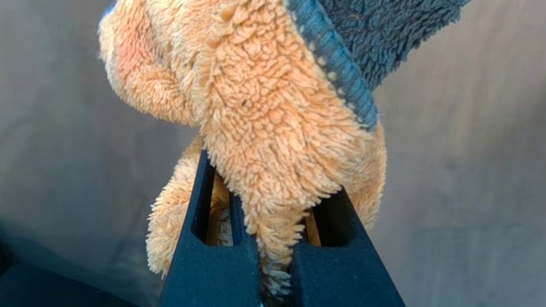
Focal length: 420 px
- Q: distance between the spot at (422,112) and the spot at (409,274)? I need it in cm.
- ~22.7 cm.
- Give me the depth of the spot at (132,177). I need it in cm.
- ~46.4 cm.
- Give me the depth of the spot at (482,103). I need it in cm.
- ~46.2 cm.
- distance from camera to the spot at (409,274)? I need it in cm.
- ~56.6 cm.
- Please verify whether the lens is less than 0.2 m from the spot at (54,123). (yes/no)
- No.
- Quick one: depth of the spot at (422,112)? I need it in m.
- ~0.458 m.
